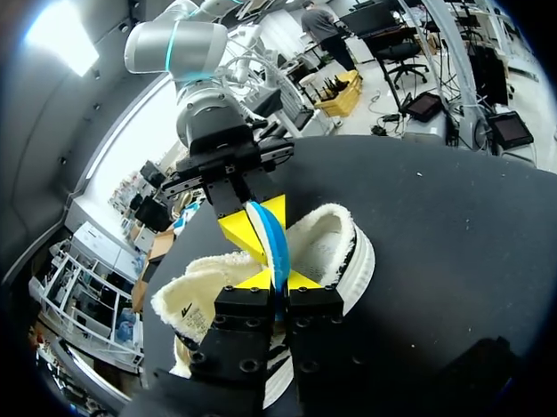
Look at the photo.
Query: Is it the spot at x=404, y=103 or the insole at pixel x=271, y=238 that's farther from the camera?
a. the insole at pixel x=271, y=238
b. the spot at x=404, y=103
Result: b
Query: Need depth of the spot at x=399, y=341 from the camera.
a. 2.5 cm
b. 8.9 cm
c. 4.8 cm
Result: b
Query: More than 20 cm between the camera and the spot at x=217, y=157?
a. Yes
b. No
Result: b
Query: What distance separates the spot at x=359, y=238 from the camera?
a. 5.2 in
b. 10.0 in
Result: a
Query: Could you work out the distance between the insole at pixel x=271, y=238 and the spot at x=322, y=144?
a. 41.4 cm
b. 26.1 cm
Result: b
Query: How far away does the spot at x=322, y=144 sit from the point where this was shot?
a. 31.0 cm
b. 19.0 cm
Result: a
